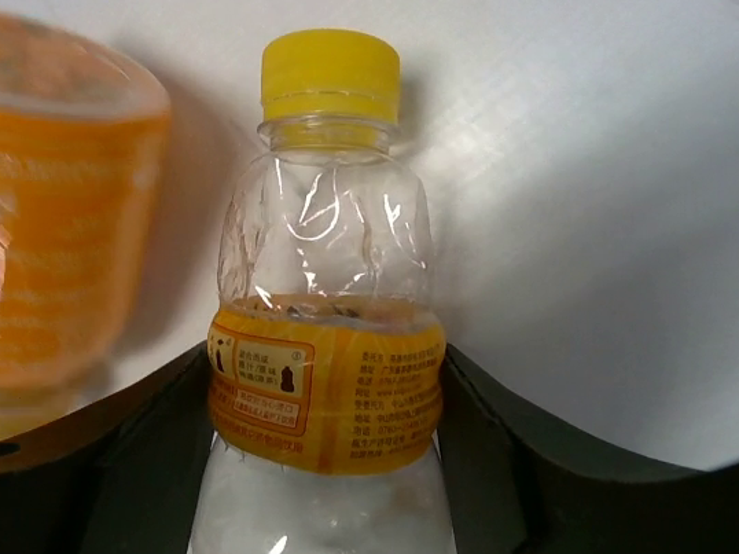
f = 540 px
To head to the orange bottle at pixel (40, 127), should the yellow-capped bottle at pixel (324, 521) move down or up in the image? up
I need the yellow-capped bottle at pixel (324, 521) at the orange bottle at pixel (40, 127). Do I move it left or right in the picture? left
